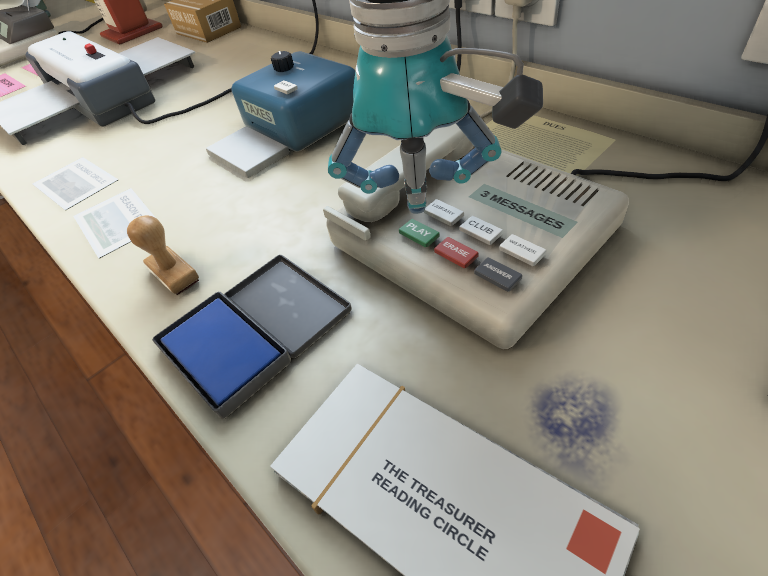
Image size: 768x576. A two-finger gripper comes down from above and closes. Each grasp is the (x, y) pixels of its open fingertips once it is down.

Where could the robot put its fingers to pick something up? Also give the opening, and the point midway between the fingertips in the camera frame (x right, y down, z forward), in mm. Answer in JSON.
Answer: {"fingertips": [[174, 381], [263, 323]], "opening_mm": 88, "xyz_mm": [-143, 56, 410]}

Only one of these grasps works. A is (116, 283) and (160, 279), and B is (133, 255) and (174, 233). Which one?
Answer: B

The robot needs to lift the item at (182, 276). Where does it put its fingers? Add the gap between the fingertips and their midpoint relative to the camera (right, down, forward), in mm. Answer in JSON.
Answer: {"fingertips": [[129, 259], [177, 229]], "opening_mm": 52, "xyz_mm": [-224, -43, 453]}

